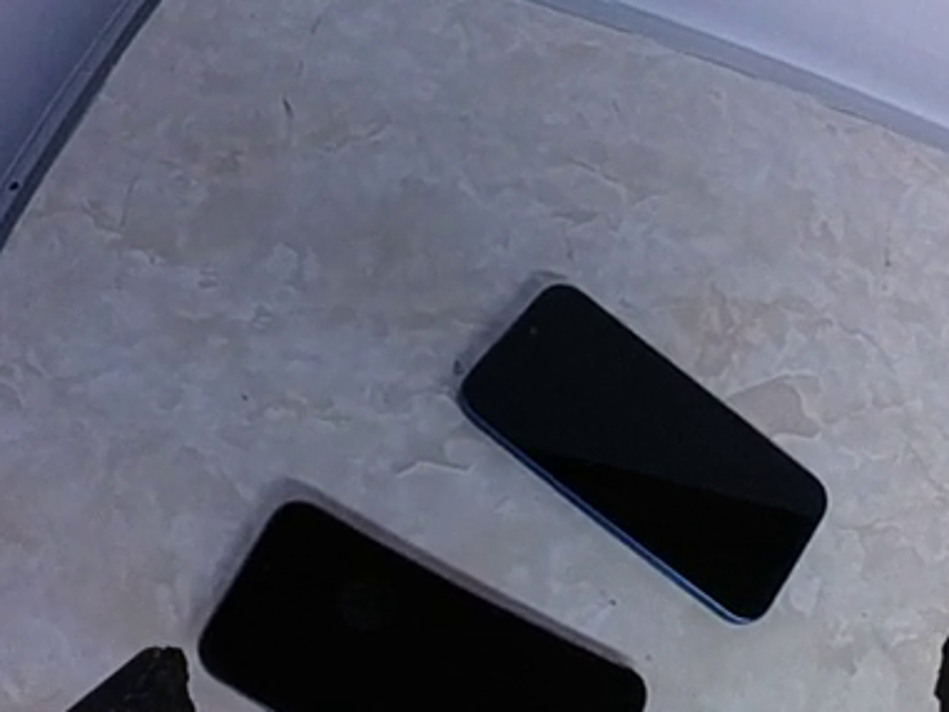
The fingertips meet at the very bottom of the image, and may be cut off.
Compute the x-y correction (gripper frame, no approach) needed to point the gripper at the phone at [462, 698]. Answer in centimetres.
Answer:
Move 3 cm to the left and 16 cm down.
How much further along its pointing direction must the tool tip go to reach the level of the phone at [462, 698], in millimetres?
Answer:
117 mm in the pointing direction.
